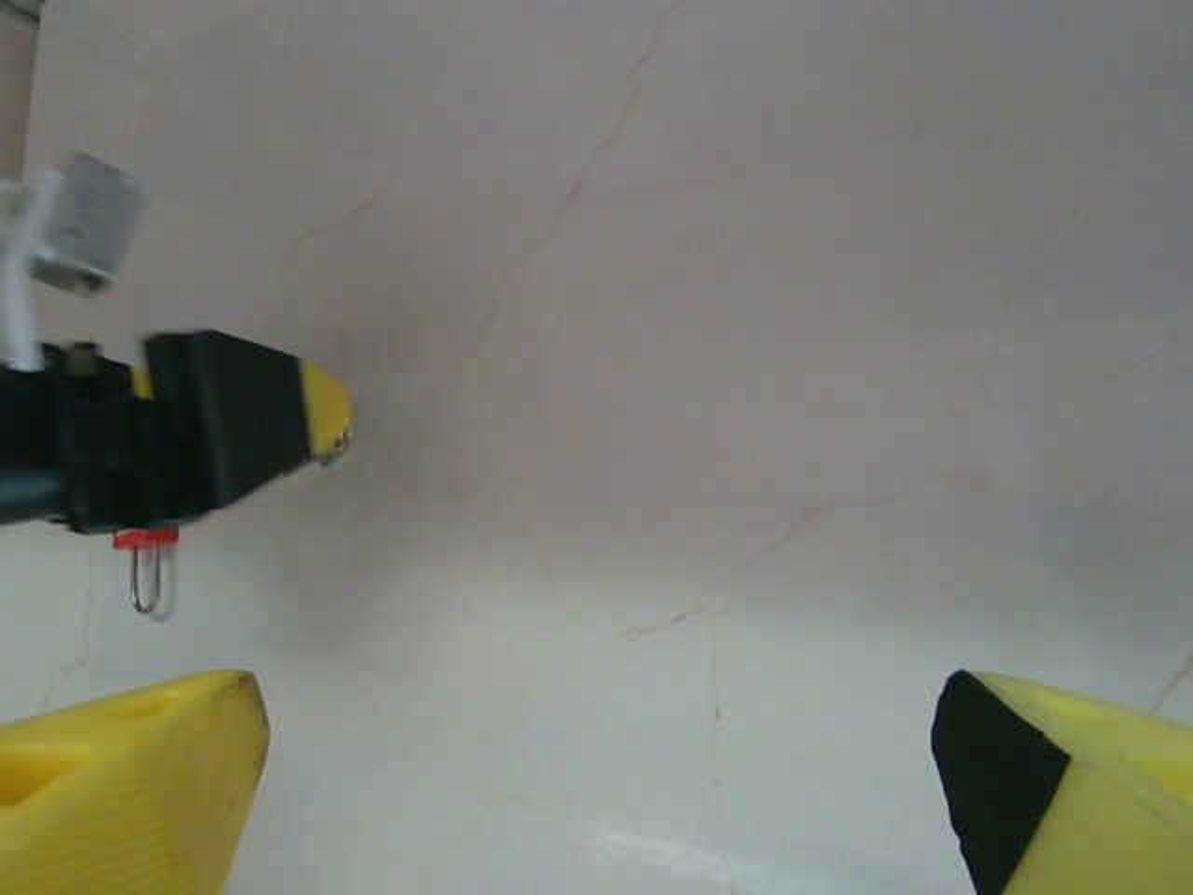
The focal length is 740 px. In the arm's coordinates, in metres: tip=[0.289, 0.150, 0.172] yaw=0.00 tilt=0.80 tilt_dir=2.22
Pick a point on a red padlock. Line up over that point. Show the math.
Red padlock: pixel (148, 545)
Spot straight below the gripper: (870, 617)
Offset right in the picture ≈ -0.423 m
Offset up in the picture ≈ 0.022 m
Picture right, in the arm's axes = (cos(yaw), sin(yaw)) = (cos(0.00), sin(0.00)) = (1.000, 0.000)
Picture up, in the arm's axes = (-sin(yaw), cos(yaw)) = (0.000, 1.000)
Move = offset right × picture right + offset up × picture up = -0.423 × (1.000, 0.000) + 0.022 × (0.000, 1.000) = (-0.423, 0.022) m
New position = tip + move = (0.289, 0.150) + (-0.423, 0.022) = (-0.134, 0.172) m
Length of the move = √((-0.423)² + 0.022²) = 0.424 m
Lined up already (within 0.02 m)? 0.424 ≥ 0.02, so no
